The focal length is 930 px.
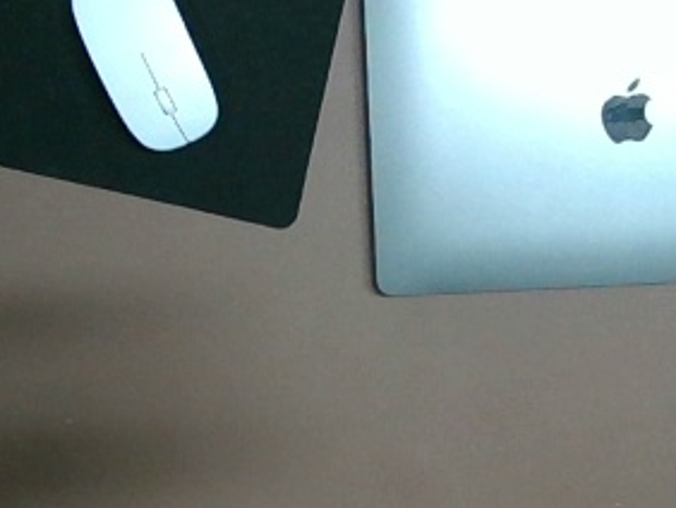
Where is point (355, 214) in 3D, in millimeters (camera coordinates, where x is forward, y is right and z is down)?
(573, 11, -24)

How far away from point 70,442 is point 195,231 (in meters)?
0.16

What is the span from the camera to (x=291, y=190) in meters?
0.57

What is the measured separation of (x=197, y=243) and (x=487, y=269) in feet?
0.59

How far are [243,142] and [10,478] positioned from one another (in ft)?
0.88

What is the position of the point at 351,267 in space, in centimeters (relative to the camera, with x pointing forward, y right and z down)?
(57.8, 0.8, 0.9)

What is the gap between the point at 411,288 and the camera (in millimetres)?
575

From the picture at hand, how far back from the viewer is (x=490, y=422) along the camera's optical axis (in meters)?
0.59

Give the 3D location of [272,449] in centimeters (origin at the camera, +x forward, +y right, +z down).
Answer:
(59.6, -4.3, 12.7)

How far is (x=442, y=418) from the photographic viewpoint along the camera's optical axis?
0.59 meters

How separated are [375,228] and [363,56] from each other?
103 millimetres

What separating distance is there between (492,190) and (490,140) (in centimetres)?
3.0

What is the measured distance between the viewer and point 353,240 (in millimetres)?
576

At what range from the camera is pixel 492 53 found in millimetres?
554

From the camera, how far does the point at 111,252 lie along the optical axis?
577mm

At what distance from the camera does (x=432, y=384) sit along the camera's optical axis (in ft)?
1.93

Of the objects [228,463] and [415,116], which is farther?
[228,463]

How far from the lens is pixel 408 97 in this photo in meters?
0.56

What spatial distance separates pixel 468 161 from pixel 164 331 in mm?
216
